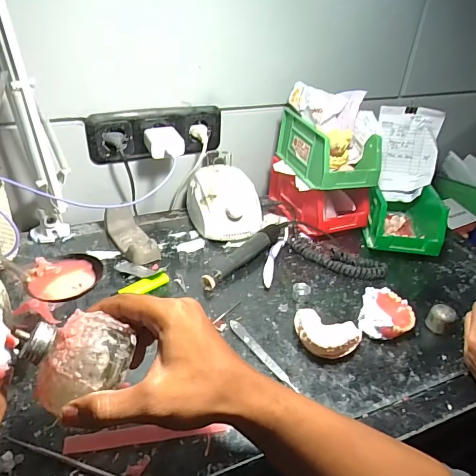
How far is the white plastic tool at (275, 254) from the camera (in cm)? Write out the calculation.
Edges: (286, 226), (264, 287)
True span across the view ≈ 10.0 cm
Span in pixels = √((286 - 264)² + (287 - 226)²) = 65 px
Focal length ≈ 400 px
Distance from the camera = focal length · true span / span in pixels = 400 · 10.0 / 65 = 61.5 cm
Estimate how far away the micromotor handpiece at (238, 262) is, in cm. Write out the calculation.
Edges: (203, 285), (283, 225)
True span across the view ≈ 14.9 cm
Span in pixels = √((283 - 203)² + (285 - 225)²) = 100 px
Distance from the camera = focal length · true span / span in pixels = 400 · 14.9 / 100 = 59.6 cm
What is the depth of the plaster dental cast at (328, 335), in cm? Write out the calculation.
Edges: (293, 319), (361, 341)
True span across the view ≈ 8.3 cm
Span in pixels = √((361 - 293)² + (341 - 319)²) = 71 px
Distance from the camera = focal length · true span / span in pixels = 400 · 8.3 / 71 = 46.8 cm
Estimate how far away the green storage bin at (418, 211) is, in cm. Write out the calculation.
Edges: (363, 229), (446, 229)
True span across the view ≈ 14.0 cm
Span in pixels = 446 - 363 = 83 px
Distance from the camera = focal length · true span / span in pixels = 400 · 14.0 / 83 = 67.5 cm
